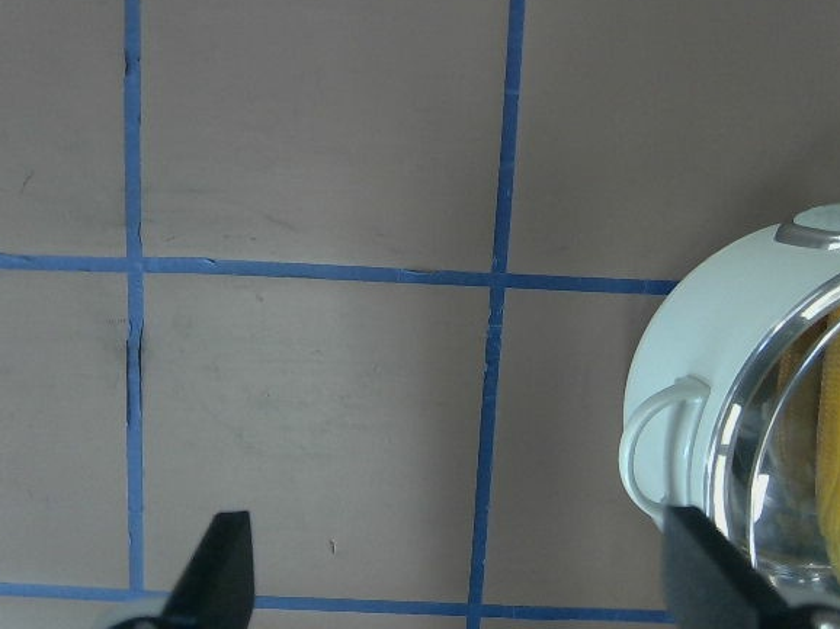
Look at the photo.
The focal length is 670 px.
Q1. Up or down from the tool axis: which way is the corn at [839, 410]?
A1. down

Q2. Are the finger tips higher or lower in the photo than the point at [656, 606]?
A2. higher

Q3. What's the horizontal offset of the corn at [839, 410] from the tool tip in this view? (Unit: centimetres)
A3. right by 24.3 centimetres

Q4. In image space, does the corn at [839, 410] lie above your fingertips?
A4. yes

